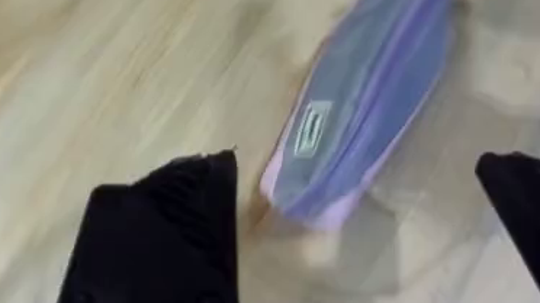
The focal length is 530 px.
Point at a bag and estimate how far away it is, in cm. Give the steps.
Location: (379, 63)
Edge pixels: (318, 56), (411, 118)
Apparent size = sqrt((411 - 318)^2 + (118 - 56)^2) = 112 px
True size: about 8.1 cm
Distance from the camera = focal length * true size / apparent size = 530 * 8.1 / 112 = 38.3 cm
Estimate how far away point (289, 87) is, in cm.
43.1
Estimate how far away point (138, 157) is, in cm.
41.4
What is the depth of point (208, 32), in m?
0.440
